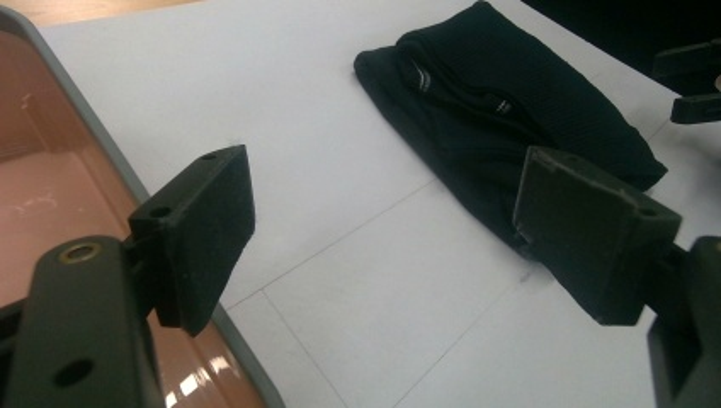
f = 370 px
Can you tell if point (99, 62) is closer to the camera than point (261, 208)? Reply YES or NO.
NO
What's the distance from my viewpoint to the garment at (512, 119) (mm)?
286
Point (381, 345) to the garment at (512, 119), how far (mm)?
197
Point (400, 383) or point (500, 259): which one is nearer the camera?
point (400, 383)
